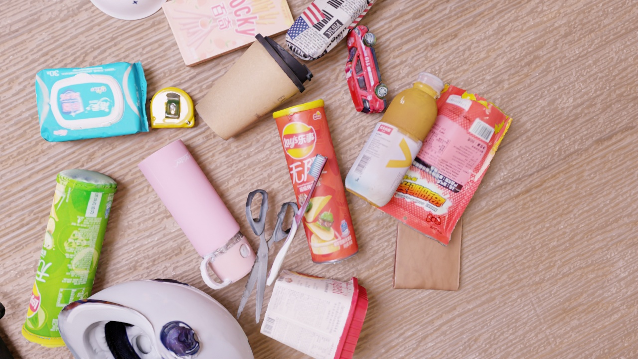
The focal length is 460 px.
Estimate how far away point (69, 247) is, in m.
0.555
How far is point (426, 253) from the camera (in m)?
0.676
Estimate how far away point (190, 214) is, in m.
0.571
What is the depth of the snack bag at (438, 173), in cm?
65.2
